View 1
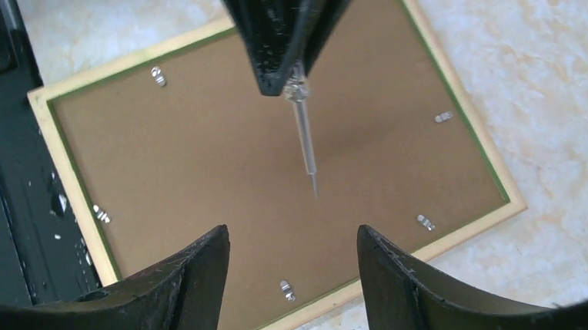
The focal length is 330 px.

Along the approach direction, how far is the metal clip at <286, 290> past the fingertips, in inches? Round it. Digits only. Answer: 2
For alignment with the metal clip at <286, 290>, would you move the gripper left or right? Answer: left
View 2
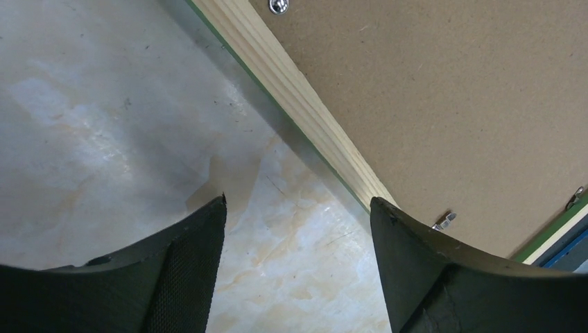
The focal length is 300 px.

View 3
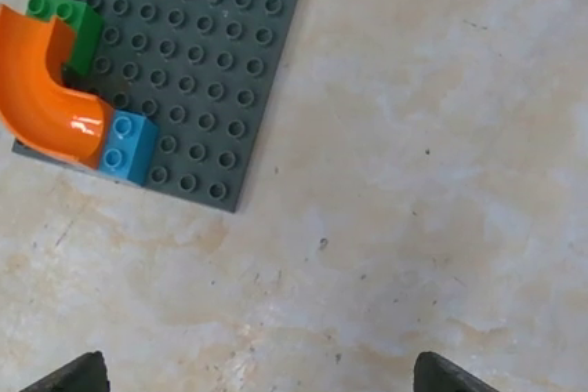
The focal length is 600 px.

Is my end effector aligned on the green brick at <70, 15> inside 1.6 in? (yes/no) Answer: No
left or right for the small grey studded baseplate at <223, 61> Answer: left
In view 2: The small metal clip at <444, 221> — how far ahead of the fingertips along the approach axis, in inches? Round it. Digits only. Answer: 1
